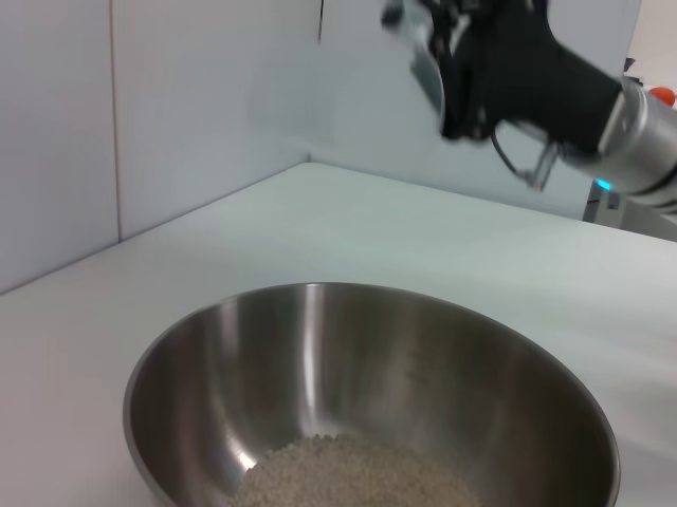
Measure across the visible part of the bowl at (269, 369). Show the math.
True size ≈ 22.1 cm
Edges: (126, 395), (590, 395)
Size in pixels = 590 - 126 = 464 px
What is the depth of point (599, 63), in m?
0.791
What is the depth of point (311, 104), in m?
0.948
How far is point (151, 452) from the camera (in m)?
0.291
